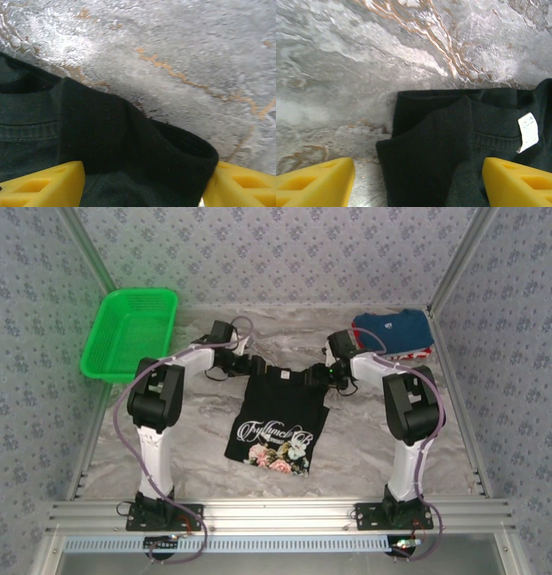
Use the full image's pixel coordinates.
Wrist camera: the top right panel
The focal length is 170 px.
**how far left-right is the small white label at (528, 131) relative to the hand
a. 8.6 cm to the right b. 8.6 cm to the left**
a

**how far till the fingertips are even with the small white label at (528, 131)
a. 12.6 cm b. 5.9 cm c. 8.7 cm d. 4.1 cm**
d

